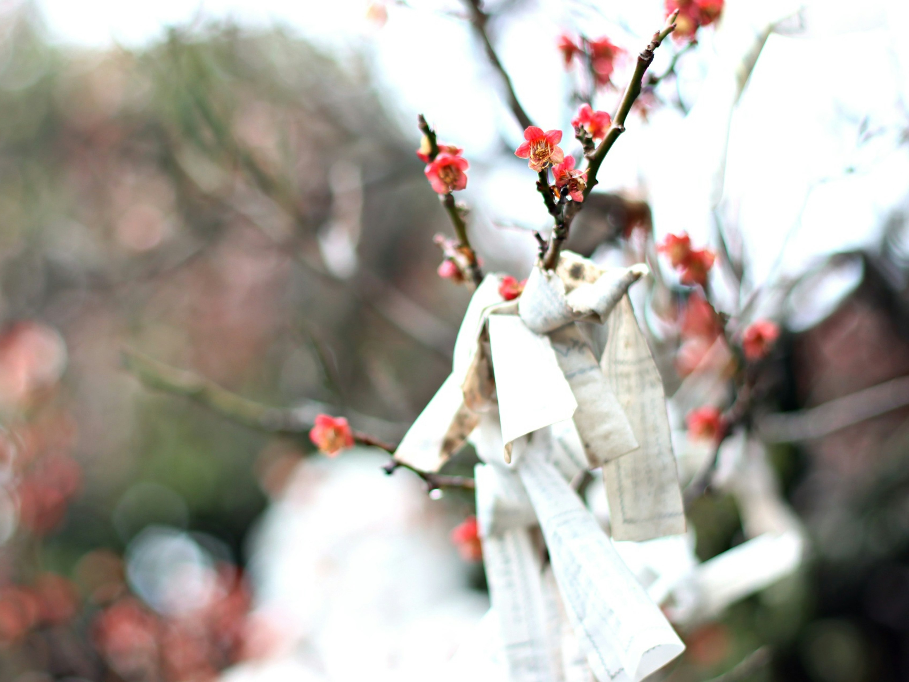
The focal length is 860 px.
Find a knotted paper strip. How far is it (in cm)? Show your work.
Pixel: (651, 427)
Endpoints: (625, 296), (651, 538)
Apparent span = √((651 − 625)² + (538 − 296)²) = 243 px
Real span ≈ 8.1 cm
Distance from the camera = focal length × real span / apparent span = 860 × 8.1 / 243 = 28.7 cm
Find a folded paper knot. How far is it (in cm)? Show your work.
Pixel: (573, 293)
Endpoints: (518, 308), (648, 270)
Apparent span = √((648 − 518)² + (308 − 270)²) = 135 px
Real span ≈ 4.3 cm
Distance from the camera = focal length × real span / apparent span = 860 × 4.3 / 135 = 27.4 cm
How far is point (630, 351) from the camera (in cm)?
28.9
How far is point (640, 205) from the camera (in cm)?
40.1
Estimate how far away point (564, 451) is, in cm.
29.8
